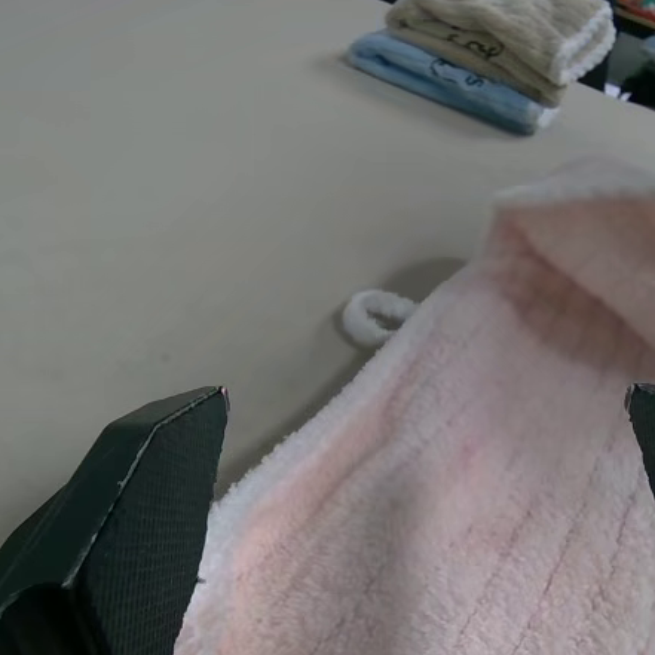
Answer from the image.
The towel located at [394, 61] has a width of 29 millimeters.
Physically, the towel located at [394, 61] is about 170 millimeters in length.
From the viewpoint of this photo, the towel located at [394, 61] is 475 millimeters away.
